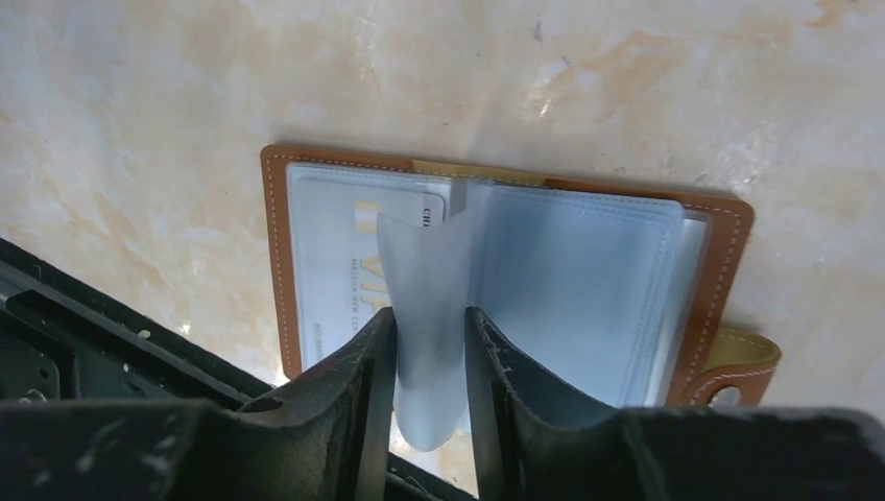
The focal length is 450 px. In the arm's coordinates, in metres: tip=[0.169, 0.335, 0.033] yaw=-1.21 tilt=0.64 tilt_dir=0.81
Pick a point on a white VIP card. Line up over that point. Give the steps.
White VIP card: at (336, 208)
Going straight down, the gripper lands at: (430, 315)
Offset right in the picture ≈ -0.040 m
Offset up in the picture ≈ 0.031 m
Picture right, in the arm's axes = (cos(yaw), sin(yaw)) = (cos(-1.21), sin(-1.21)) = (0.353, -0.936)
Picture up, in the arm's axes = (-sin(yaw), cos(yaw)) = (0.936, 0.353)
Move = offset right × picture right + offset up × picture up = -0.040 × (0.353, -0.936) + 0.031 × (0.936, 0.353) = (0.015, 0.048) m
Goal = tip + move = (0.169, 0.335) + (0.015, 0.048) = (0.184, 0.383) m
Distance to move = √(0.015² + 0.048²) = 0.050 m
Already lined up (within 0.02 m)? 0.050 ≥ 0.02, so no
